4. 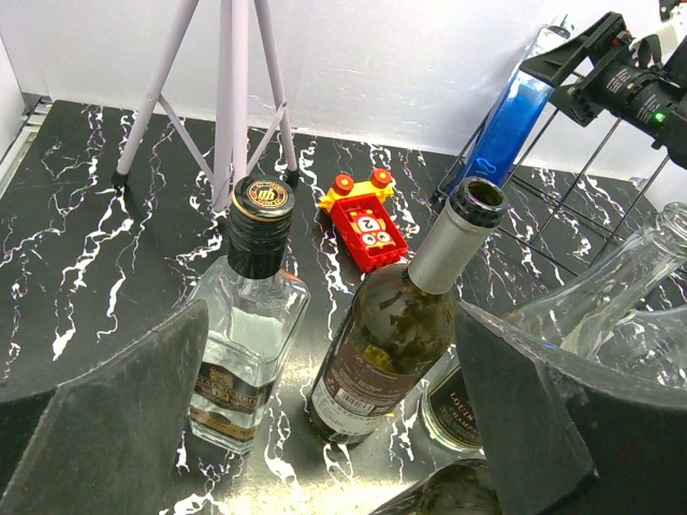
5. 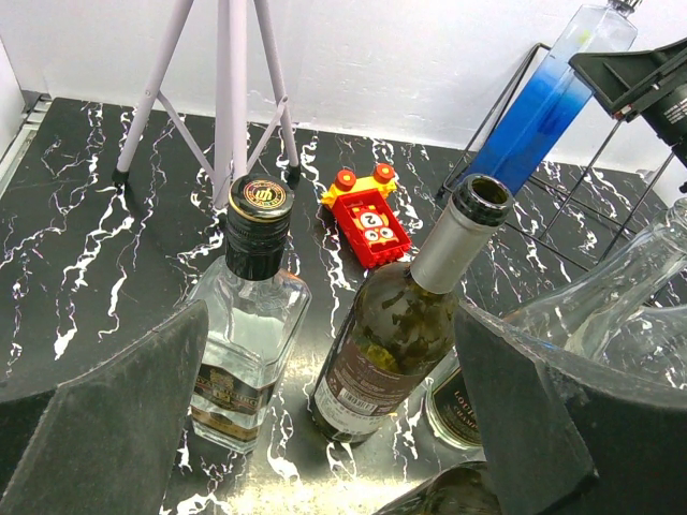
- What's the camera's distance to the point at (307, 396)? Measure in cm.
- 42.0 centimetres
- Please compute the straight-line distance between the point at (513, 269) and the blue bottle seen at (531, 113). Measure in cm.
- 21.6 centimetres
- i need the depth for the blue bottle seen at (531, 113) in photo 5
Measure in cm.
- 55.2 centimetres
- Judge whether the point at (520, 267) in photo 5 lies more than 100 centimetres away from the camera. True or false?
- False
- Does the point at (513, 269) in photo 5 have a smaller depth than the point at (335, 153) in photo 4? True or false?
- True
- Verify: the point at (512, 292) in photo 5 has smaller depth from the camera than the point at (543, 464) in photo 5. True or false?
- False
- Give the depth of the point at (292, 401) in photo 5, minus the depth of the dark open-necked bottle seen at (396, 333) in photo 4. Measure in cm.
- 14.6 centimetres
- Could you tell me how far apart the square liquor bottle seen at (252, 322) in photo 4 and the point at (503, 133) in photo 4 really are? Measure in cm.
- 54.7 centimetres
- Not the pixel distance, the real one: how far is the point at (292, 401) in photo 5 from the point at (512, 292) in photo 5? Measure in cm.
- 34.4 centimetres
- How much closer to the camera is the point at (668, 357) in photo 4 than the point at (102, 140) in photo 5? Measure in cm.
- 22.4 centimetres
